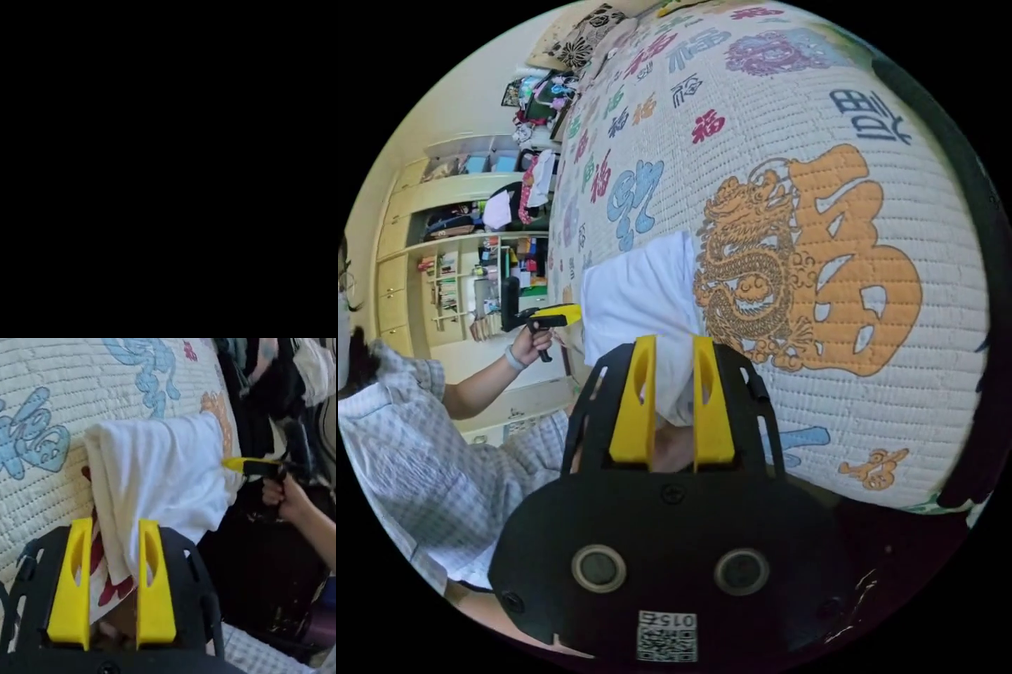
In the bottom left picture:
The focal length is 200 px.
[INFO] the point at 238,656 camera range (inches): 11.8
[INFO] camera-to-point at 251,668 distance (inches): 10.8
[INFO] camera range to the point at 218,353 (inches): 20.1
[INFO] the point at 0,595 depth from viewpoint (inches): 4.6
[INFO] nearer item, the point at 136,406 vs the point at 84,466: point at 84,466
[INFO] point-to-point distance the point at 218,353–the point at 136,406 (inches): 19.0
